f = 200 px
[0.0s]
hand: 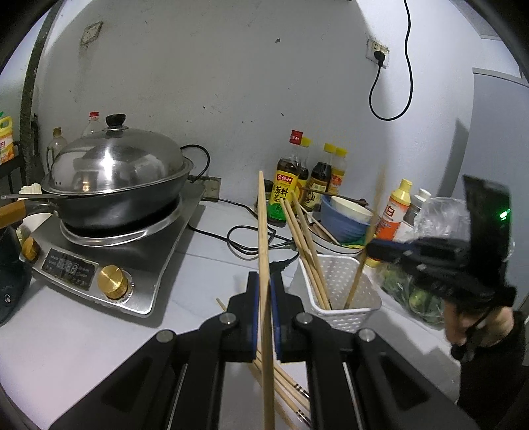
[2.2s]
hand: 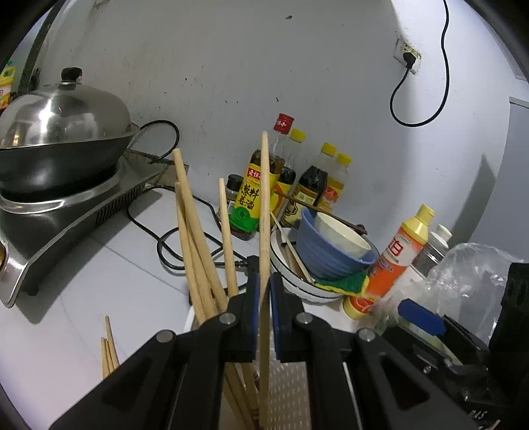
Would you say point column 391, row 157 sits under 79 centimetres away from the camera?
Yes
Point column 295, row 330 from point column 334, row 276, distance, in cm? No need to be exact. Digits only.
27
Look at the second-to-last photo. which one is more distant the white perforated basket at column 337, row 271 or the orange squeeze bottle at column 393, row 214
orange squeeze bottle
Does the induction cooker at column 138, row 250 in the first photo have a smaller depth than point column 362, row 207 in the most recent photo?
Yes
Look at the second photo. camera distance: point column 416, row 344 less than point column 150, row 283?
Yes
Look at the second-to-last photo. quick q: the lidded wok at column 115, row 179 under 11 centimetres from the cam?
No
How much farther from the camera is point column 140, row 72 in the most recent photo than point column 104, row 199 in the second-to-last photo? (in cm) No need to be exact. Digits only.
14
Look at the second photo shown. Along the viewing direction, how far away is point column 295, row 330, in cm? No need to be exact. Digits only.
7
